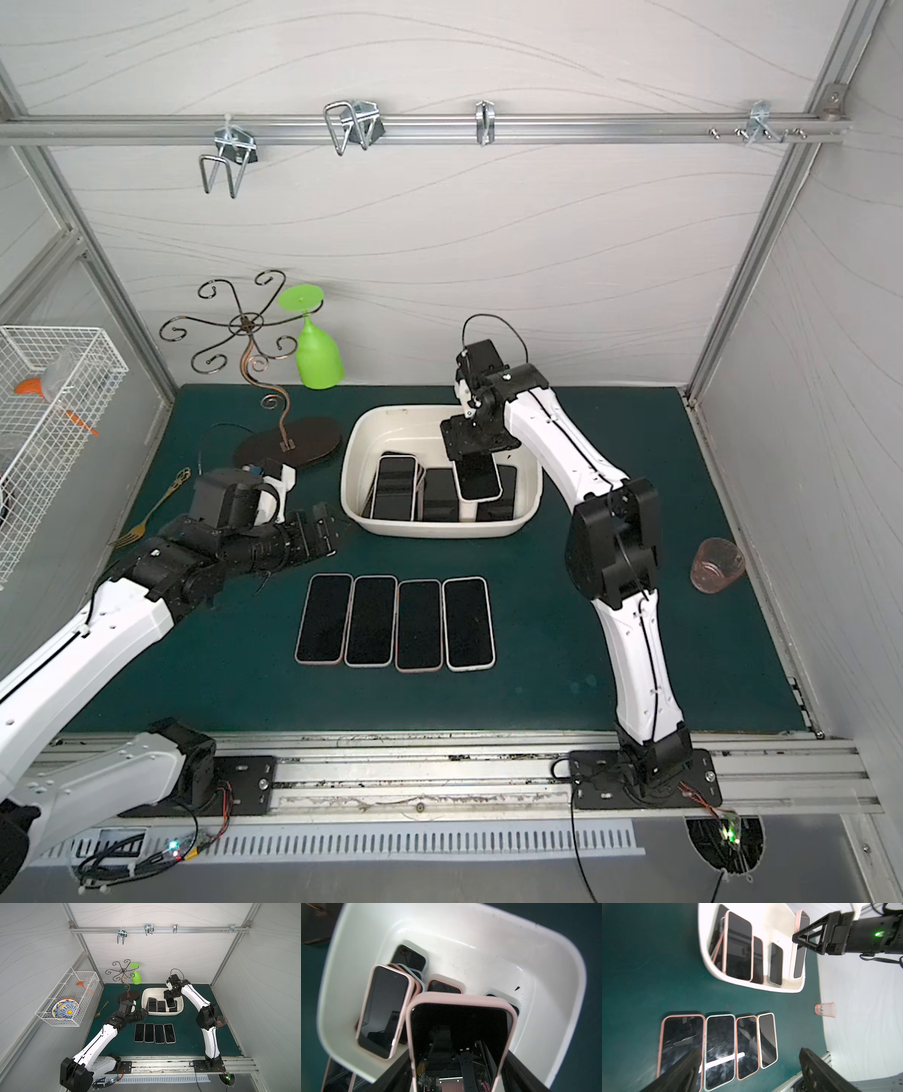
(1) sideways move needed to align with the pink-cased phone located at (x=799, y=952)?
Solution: It's 0.121 metres right.
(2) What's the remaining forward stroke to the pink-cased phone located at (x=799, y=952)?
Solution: 0.216 metres forward.
